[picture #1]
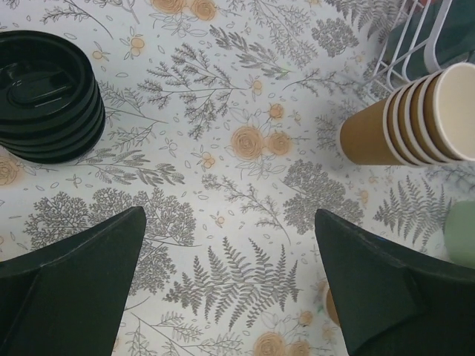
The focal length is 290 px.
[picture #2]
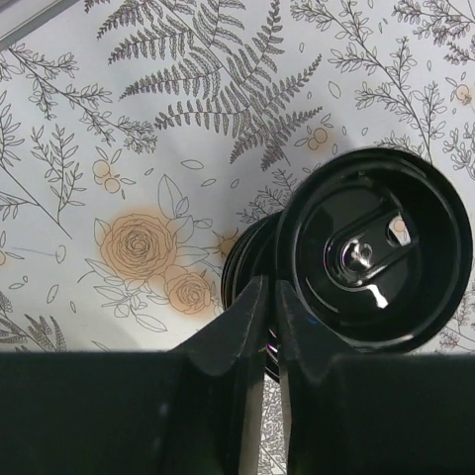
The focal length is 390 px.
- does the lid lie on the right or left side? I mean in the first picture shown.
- Left.
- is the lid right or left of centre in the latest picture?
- Right.
